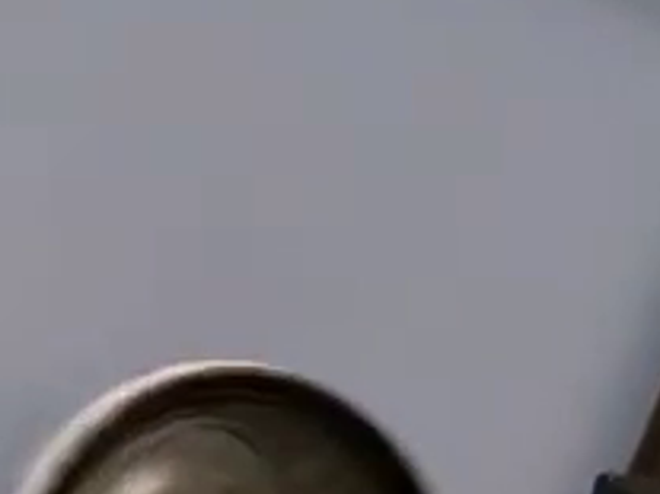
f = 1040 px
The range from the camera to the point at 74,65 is 27.5 cm.
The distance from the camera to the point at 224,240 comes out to 27.6 cm.
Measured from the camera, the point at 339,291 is 28.1 cm away.
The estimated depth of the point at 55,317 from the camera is 25.7 cm.
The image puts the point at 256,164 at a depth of 28.4 cm.
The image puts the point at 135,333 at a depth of 26.2 cm.
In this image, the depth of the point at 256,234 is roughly 27.9 cm.
